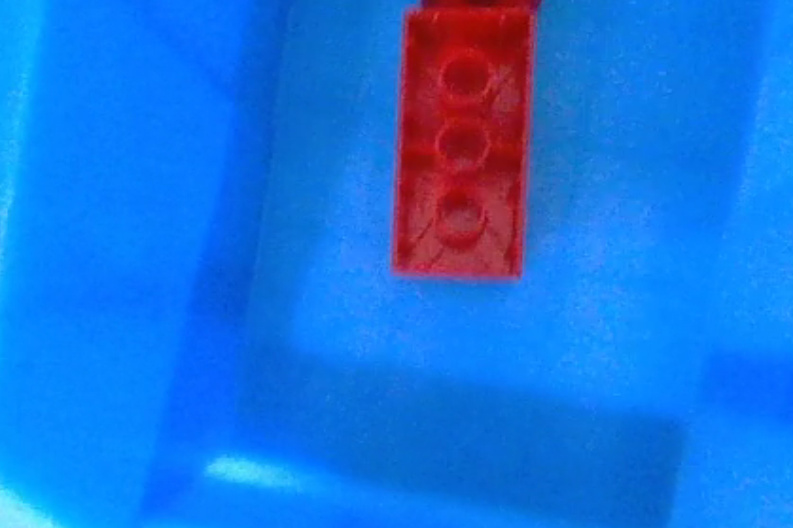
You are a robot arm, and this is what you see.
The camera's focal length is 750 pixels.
spatial distance the red lego brick at [468, 55] to the blue tray at [89, 192]:
4.0 inches.
the red lego brick at [468, 55] longest visible dimension:
2.5 inches.
width (the red lego brick at [468, 55]):
1.2 inches.
farther object (the red lego brick at [468, 55] | the blue tray):
The red lego brick.
